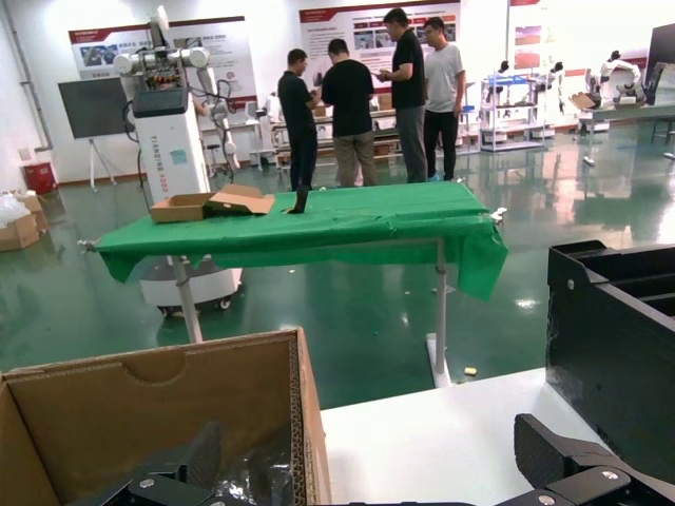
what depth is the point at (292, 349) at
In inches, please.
13 in
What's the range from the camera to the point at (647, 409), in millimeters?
335 mm
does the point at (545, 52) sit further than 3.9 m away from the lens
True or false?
True
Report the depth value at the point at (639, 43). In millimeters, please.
6827 mm
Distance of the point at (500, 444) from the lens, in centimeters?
41 cm
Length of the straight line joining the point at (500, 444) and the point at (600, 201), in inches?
156 in
